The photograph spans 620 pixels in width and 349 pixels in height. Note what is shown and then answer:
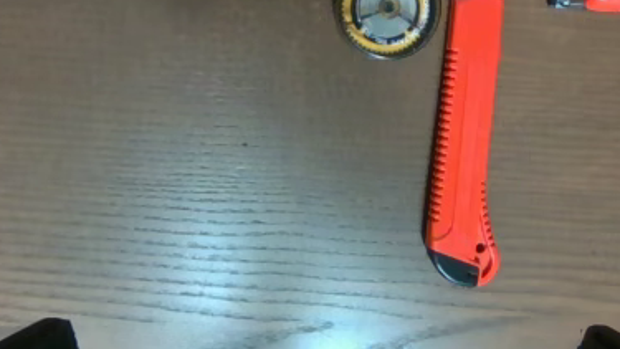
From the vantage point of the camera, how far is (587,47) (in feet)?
0.86

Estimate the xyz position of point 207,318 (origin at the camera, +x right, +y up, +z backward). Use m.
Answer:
(-0.053, -0.074, -0.280)

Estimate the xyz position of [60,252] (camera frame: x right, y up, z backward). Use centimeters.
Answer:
(-12.2, -3.8, -26.5)

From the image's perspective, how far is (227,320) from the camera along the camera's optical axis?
0.28 metres

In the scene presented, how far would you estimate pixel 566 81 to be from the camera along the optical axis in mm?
266

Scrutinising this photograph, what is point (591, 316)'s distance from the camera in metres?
0.30

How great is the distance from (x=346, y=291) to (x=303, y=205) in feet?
0.17

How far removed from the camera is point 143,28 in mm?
244

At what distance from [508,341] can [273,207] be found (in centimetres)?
15.3

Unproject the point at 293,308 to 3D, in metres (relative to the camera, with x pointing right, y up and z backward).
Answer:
(-0.008, -0.070, -0.283)

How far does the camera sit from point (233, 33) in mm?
248

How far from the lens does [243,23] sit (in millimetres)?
247

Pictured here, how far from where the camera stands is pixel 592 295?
0.974 ft

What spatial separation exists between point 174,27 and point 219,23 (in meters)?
0.02

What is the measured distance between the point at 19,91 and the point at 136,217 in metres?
0.08

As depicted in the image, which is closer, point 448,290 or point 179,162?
point 179,162

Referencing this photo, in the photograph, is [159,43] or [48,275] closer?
[159,43]

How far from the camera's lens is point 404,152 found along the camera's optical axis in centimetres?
26.8

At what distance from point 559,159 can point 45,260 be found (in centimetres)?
26.4

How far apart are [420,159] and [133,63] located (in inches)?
5.72
